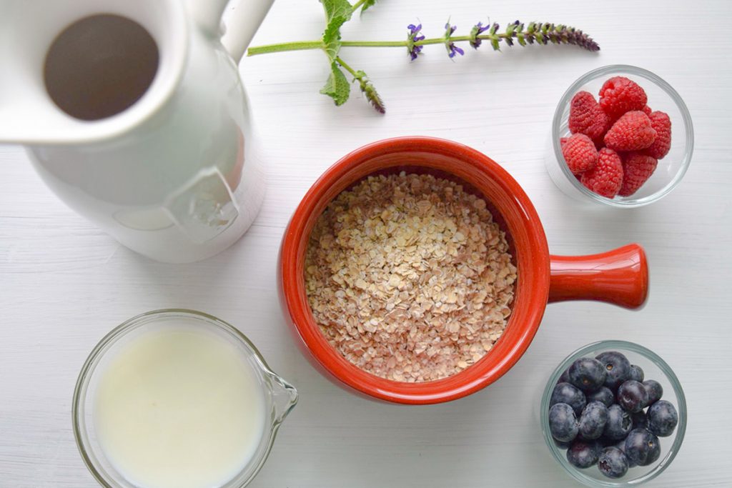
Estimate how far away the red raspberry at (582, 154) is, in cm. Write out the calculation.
Endpoints: (571, 135), (588, 170)
True span ≈ 2.0 cm
Apparent span = √((588 − 571)² + (170 − 135)²) = 39 px
Focal length ≈ 1050 px
Distance = focal length × true span ÷ apparent span = 1050 × 2.0 ÷ 39 = 53.8 cm
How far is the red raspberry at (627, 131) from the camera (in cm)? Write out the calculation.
Endpoints: (604, 136), (657, 135)
True span ≈ 2.6 cm
Apparent span = √((657 − 604)² + (136 − 135)²) = 53 px
Distance = focal length × true span ÷ apparent span = 1050 × 2.6 ÷ 53 = 51.5 cm
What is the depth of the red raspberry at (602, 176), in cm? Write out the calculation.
Endpoints: (617, 152), (589, 190)
True span ≈ 2.3 cm
Apparent span = √((617 − 589)² + (190 − 152)²) = 47 px
Distance = focal length × true span ÷ apparent span = 1050 × 2.3 ÷ 47 = 51.4 cm
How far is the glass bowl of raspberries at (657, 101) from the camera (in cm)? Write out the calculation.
Endpoints: (545, 142), (694, 142)
True span ≈ 7.5 cm
Apparent span = 694 − 545 = 149 px
Distance = focal length × true span ÷ apparent span = 1050 × 7.5 ÷ 149 = 52.9 cm
